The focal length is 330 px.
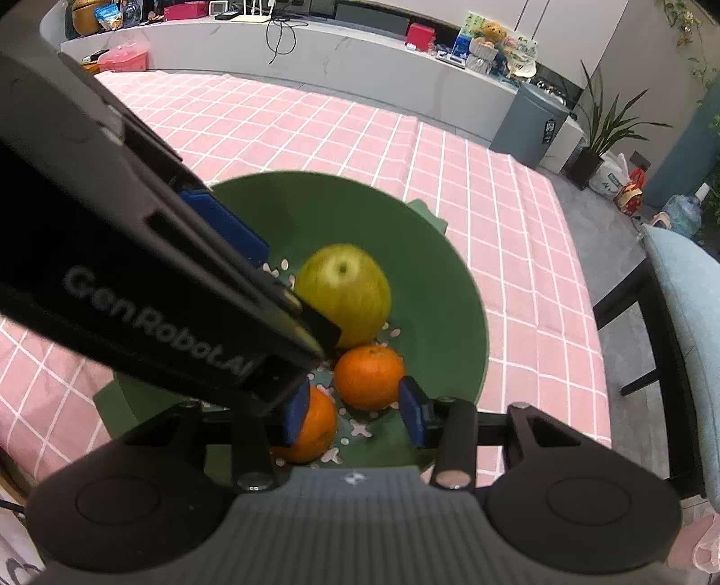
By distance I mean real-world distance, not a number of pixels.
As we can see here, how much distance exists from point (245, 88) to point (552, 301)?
538mm

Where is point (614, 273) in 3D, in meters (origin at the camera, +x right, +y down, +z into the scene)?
(1.131, -0.130, 1.159)

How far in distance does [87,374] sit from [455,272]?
0.854ft

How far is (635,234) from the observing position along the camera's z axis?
4.791ft

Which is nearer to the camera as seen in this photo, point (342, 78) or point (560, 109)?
point (560, 109)

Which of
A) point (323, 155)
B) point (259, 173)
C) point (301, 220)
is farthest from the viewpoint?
point (323, 155)

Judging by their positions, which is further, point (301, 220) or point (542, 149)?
point (542, 149)

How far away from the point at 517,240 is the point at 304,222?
254mm

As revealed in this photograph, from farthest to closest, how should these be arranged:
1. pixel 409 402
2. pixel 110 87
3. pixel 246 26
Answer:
pixel 246 26, pixel 110 87, pixel 409 402

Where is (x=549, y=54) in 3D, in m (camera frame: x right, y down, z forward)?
(1.010, -1.304, 1.173)

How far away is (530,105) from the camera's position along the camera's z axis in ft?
3.544

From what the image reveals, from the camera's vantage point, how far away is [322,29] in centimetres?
122.6

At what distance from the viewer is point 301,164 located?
346mm

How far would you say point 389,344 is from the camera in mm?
238

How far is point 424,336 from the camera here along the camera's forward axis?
8.65 inches

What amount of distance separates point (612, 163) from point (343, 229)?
6.589 ft

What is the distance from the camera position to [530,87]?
1082 mm

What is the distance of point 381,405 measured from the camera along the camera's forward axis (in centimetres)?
18.1

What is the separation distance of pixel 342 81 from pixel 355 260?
1621mm

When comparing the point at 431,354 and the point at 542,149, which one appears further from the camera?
the point at 542,149

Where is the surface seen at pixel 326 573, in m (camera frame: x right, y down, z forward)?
(-0.004, 0.035, 0.033)

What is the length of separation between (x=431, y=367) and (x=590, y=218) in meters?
1.680

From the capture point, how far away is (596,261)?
3.833 feet
